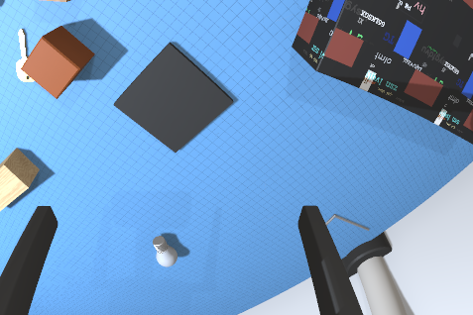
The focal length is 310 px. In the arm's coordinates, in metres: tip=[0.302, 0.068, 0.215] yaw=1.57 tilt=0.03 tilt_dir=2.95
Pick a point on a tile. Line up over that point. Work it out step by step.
Tile: pixel (173, 98)
Spot straight below the gripper: (187, 56)
Offset right in the image ~ -0.014 m
Offset up in the image ~ -0.039 m
Image right, in the arm's axes = (cos(yaw), sin(yaw)) = (cos(1.57), sin(1.57)) = (0.001, 1.000)
Image up, in the arm's axes = (-sin(yaw), cos(yaw)) = (-1.000, 0.001)
Move = offset right * image right + offset up * image up = -0.014 * (0.001, 1.000) + (-0.039) * (-1.000, 0.001) = (0.039, -0.014) m
Target = tip + move = (0.302, 0.068) + (0.039, -0.014) = (0.341, 0.054) m
Distance to move = sqrt(0.039**2 + (-0.014)**2) = 0.041 m
Lined up to begin with (within 0.02 m)? 0.041 >= 0.02, so no
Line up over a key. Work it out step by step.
Key: pixel (23, 58)
Spot straight below the gripper: (187, 56)
Offset right in the image ~ -0.158 m
Offset up in the image ~ 0.012 m
Image right, in the arm's axes = (cos(yaw), sin(yaw)) = (cos(1.57), sin(1.57)) = (0.001, 1.000)
Image up, in the arm's axes = (-sin(yaw), cos(yaw)) = (-1.000, 0.001)
Move = offset right * image right + offset up * image up = -0.158 * (0.001, 1.000) + 0.012 * (-1.000, 0.001) = (-0.012, -0.158) m
Target = tip + move = (0.302, 0.068) + (-0.012, -0.158) = (0.290, -0.090) m
Distance to move = sqrt((-0.012)**2 + (-0.158)**2) = 0.158 m
Lined up to begin with (within 0.02 m)? 0.158 >= 0.02, so no
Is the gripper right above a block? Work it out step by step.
Block: pixel (57, 60)
Spot straight below the gripper: (187, 56)
Offset right in the image ~ -0.102 m
Offset up in the image ~ 0.016 m
Image right, in the arm's axes = (cos(yaw), sin(yaw)) = (cos(1.57), sin(1.57)) = (0.001, 1.000)
Image up, in the arm's axes = (-sin(yaw), cos(yaw)) = (-1.000, 0.001)
Move = offset right * image right + offset up * image up = -0.102 * (0.001, 1.000) + 0.016 * (-1.000, 0.001) = (-0.016, -0.102) m
Target = tip + move = (0.302, 0.068) + (-0.016, -0.102) = (0.286, -0.034) m
Distance to move = sqrt((-0.016)**2 + (-0.102)**2) = 0.103 m
Lined up (within 0.02 m)? 0.103 >= 0.02, so no
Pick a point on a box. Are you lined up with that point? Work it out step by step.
Box: pixel (422, 13)
Spot straight below the gripper: (187, 56)
Offset right in the image ~ 0.176 m
Offset up in the image ~ 0.067 m
Image right, in the arm's axes = (cos(yaw), sin(yaw)) = (cos(1.57), sin(1.57)) = (0.001, 1.000)
Image up, in the arm's axes = (-sin(yaw), cos(yaw)) = (-1.000, 0.001)
Move = offset right * image right + offset up * image up = 0.176 * (0.001, 1.000) + 0.067 * (-1.000, 0.001) = (-0.067, 0.176) m
Target = tip + move = (0.302, 0.068) + (-0.067, 0.176) = (0.235, 0.244) m
Distance to move = sqrt((-0.067)**2 + 0.176**2) = 0.188 m
Lined up (within 0.02 m)? 0.188 >= 0.02, so no
